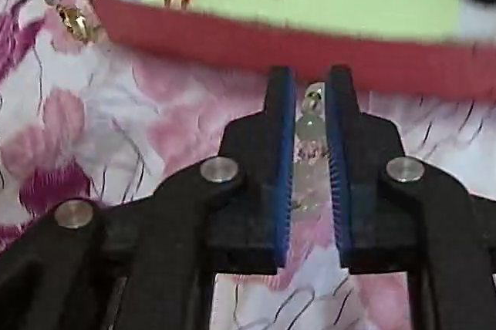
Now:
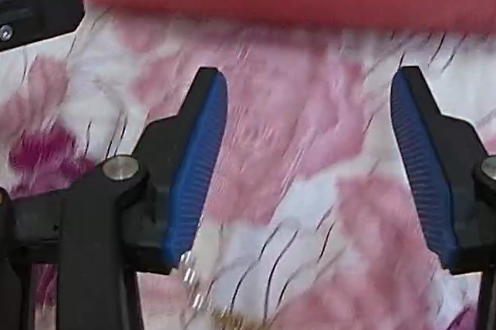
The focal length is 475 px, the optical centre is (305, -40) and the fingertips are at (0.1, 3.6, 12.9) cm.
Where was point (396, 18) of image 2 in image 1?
[425, 86]
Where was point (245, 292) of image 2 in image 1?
out of view
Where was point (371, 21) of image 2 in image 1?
[400, 86]
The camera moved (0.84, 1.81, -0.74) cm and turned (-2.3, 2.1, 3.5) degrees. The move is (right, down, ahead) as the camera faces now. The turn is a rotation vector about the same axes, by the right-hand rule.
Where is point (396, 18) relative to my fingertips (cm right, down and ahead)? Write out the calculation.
In image 1: (425, 86)
Lens distortion: too large to triangulate
Estimated depth: about 21.1 cm
Right of the camera = (x - centre x) * depth / focal length = (396 - 305) * 21.1 / 475 = 4.0 cm
Down from the camera = (y - centre y) * depth / focal length = (18 - (-40)) * 21.1 / 475 = 2.6 cm
Offset = (right, down, depth) - fingertips = (4.0, 2.6, 21.1) - (0.1, 3.6, 12.9) = (3.9, -1.0, 8.2) cm
Between the fingers? no
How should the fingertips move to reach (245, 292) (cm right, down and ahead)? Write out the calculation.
In image 1: out of view, so can't triangulate
Estimated depth: about 14.1 cm
Right of the camera: about -2.2 cm
Down from the camera: about 12.1 cm
Offset = (right, down, depth) - fingertips = (-2.2, 12.1, 14.1) - (0.1, 3.6, 12.9) = (-2.3, 8.5, 1.2) cm
Between the fingers? no
